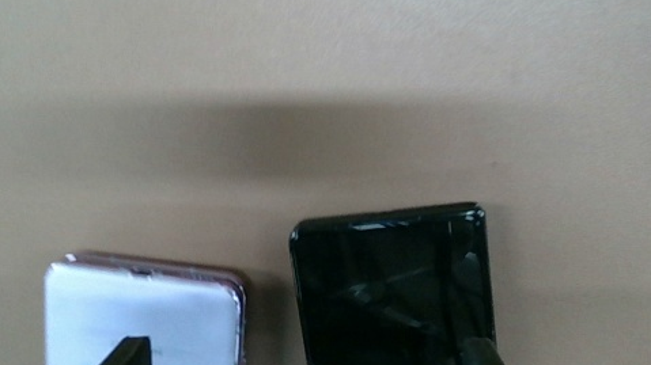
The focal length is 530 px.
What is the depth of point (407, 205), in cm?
19.6
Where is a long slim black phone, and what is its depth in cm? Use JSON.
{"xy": [393, 286], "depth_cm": 19.0}
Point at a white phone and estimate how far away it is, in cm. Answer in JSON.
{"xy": [102, 297], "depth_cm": 19.3}
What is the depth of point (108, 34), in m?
0.189
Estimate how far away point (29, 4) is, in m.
0.188
